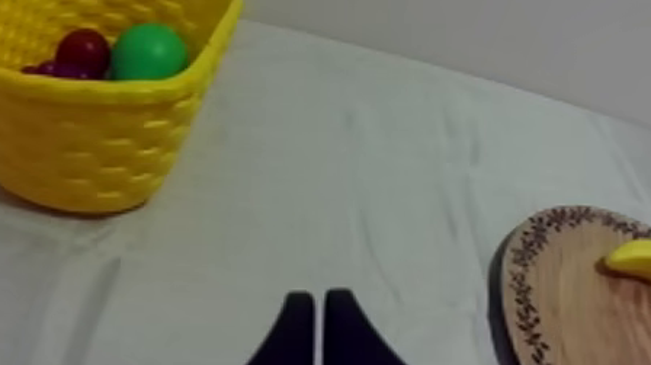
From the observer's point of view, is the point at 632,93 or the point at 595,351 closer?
the point at 595,351

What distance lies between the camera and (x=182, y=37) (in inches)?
17.99

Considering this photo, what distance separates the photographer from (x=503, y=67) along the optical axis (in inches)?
26.41

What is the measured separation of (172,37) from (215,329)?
0.811 ft

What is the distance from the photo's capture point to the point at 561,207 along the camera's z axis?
47.8cm

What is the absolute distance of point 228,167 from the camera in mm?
440

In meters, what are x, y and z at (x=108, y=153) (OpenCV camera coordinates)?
(-0.131, -0.017, 0.323)

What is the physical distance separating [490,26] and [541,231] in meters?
0.31

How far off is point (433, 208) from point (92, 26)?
1.116 ft

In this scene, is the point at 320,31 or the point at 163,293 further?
the point at 320,31

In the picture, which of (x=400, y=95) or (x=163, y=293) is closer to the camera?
(x=163, y=293)

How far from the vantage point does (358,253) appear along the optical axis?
39.5 centimetres

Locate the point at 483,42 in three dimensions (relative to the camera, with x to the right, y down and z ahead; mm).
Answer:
(194, -170, 657)

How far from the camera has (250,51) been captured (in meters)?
0.60

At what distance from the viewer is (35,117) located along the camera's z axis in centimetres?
29.1

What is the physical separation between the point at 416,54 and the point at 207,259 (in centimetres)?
41.6

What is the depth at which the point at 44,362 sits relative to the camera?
0.28 metres

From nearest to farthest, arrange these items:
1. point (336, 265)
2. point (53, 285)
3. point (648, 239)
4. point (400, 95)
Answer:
1. point (53, 285)
2. point (336, 265)
3. point (648, 239)
4. point (400, 95)

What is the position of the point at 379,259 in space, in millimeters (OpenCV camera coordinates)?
(38, 54, 394)

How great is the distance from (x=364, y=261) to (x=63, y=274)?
0.20 metres

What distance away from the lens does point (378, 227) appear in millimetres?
420

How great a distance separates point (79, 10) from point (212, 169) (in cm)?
19.6

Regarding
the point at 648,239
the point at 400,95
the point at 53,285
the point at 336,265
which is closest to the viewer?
the point at 53,285
